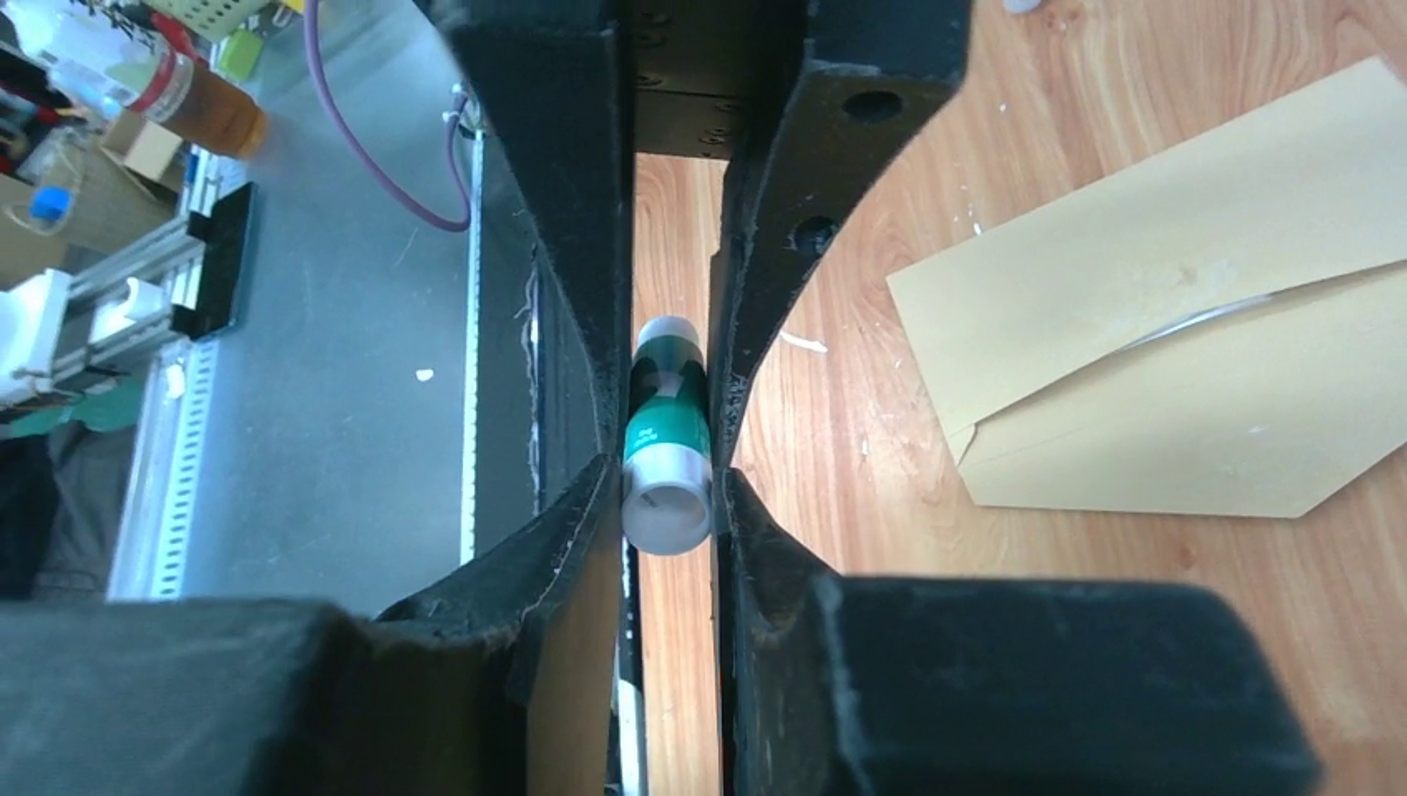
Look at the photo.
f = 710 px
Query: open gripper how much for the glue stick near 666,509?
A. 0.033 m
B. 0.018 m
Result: B
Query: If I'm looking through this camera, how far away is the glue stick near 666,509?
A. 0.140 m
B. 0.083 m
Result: A
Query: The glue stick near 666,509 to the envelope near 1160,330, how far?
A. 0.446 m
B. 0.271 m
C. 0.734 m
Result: B
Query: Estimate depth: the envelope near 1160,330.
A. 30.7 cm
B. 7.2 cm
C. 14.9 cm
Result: A
